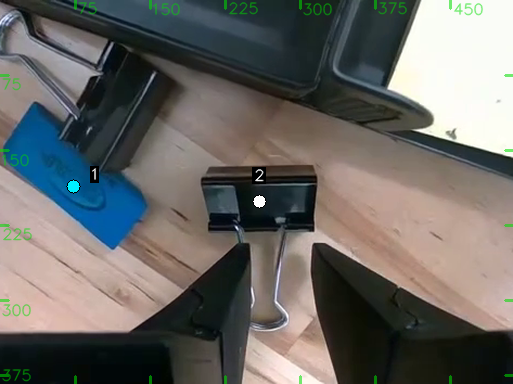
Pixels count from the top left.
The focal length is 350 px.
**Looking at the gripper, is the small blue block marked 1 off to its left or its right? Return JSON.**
{"estimate": "left"}

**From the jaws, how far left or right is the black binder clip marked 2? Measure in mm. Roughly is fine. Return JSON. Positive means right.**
{"right_mm": -8}

